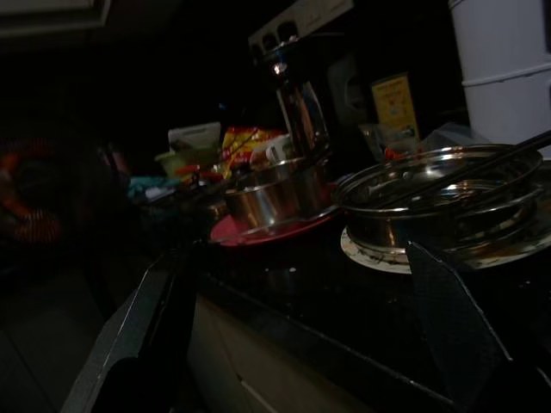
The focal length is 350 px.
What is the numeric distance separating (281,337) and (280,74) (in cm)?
47.2

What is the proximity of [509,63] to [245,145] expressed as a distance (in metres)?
0.73

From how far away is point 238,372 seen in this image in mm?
566

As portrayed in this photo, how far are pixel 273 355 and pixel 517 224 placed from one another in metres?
0.28

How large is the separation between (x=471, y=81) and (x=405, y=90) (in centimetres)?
23.3

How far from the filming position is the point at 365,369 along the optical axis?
21.1 centimetres

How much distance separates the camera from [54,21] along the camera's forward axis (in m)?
1.16

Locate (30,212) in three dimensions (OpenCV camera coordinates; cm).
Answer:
(-57.6, 3.0, 83.4)

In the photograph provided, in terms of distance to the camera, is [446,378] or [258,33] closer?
[446,378]

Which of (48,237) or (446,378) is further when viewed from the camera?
(48,237)

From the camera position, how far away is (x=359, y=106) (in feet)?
2.22

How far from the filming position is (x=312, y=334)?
0.25 metres

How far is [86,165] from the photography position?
885mm

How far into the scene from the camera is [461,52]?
456 mm

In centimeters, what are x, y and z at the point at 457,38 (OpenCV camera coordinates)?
(24.1, -21.1, 45.5)

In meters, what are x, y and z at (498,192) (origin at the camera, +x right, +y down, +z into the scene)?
(0.162, -0.006, 0.250)

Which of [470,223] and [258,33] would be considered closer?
[470,223]

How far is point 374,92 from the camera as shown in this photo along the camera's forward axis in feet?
2.27

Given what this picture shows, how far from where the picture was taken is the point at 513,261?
9.50 inches

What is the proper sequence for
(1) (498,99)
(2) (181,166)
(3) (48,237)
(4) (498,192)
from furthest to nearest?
1. (2) (181,166)
2. (3) (48,237)
3. (1) (498,99)
4. (4) (498,192)

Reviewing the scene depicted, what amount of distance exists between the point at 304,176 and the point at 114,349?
0.40m

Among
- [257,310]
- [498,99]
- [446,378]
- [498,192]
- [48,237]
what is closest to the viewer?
[446,378]
